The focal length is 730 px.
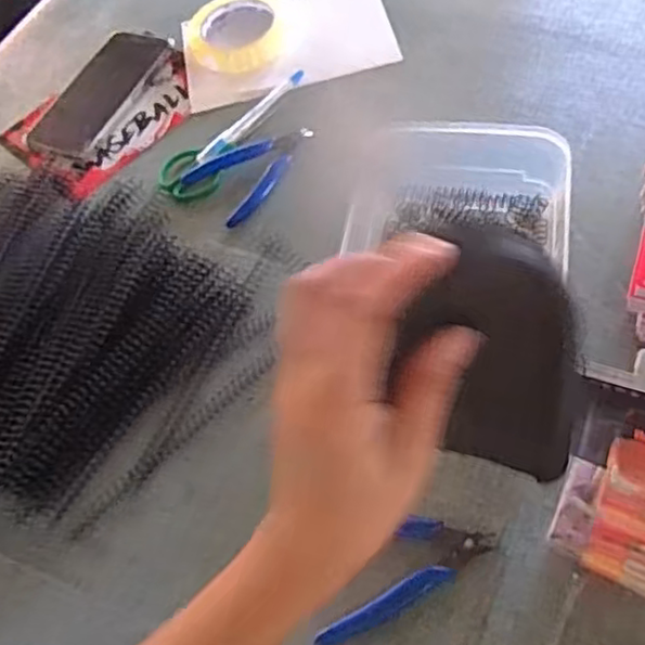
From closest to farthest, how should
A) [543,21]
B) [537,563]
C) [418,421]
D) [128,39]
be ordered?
[418,421]
[537,563]
[543,21]
[128,39]

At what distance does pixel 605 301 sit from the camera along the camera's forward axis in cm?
52.9

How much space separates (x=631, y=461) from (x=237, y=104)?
51.8cm

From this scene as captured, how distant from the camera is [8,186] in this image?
0.706 metres

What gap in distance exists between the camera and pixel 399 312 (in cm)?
27.4

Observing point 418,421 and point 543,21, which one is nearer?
point 418,421

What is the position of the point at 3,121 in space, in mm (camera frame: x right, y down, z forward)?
(-326, -210, 779)

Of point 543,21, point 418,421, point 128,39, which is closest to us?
point 418,421

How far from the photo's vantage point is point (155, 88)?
75.4 centimetres

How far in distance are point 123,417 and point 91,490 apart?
0.054m

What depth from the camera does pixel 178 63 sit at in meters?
0.767

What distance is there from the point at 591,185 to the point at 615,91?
11.1cm

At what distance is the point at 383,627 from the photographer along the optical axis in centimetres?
45.2

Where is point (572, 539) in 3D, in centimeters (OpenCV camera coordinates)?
(15.2, 13.0, 43.2)

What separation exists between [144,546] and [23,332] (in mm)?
196

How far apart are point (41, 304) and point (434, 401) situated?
413mm

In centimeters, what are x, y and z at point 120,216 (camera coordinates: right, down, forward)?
(-17.4, -9.5, 65.5)

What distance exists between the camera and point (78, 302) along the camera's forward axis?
23.36 inches

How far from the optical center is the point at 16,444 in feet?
1.784

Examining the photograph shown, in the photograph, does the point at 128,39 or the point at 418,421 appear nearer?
the point at 418,421

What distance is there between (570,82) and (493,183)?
0.162 meters

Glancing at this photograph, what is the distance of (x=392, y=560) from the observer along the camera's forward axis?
46.5 cm

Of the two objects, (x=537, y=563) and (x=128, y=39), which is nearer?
(x=537, y=563)
